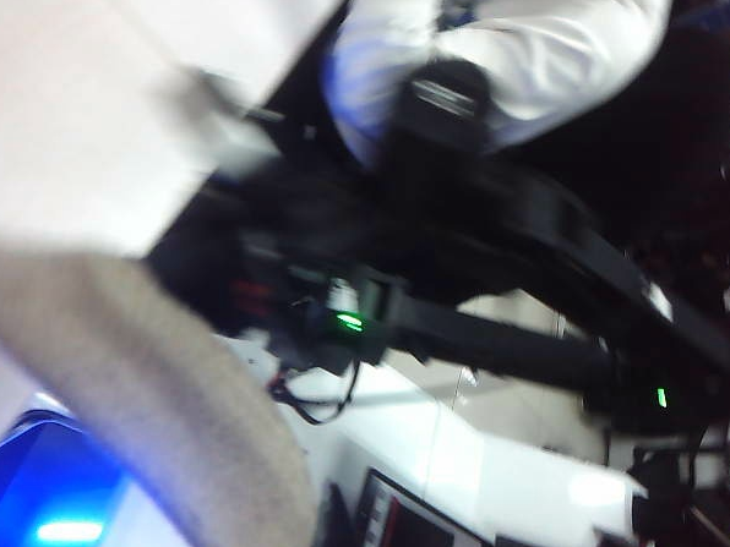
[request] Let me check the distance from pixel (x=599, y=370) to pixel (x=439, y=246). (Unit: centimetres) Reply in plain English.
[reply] roughly 18.5 centimetres
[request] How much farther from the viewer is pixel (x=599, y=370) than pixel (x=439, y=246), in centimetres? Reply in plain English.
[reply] Something like 9.6 centimetres.
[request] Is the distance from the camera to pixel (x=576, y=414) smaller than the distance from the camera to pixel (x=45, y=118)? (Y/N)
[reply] N.
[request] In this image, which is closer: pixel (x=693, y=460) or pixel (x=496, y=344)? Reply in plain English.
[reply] That's pixel (x=496, y=344).
